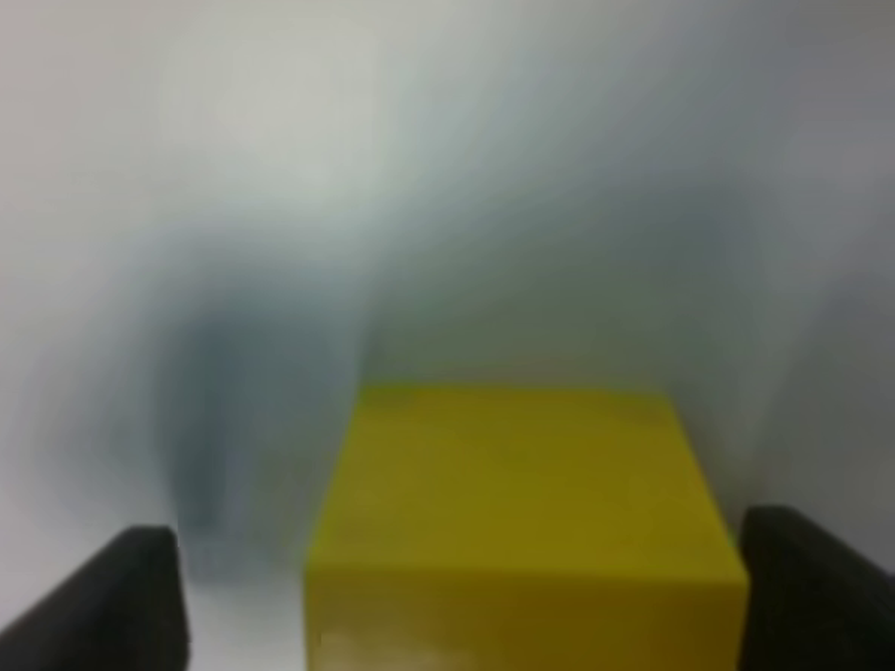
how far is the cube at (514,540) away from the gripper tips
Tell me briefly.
Measured at the fingertips, my distance to the cube at (514,540) is 2.7 cm.
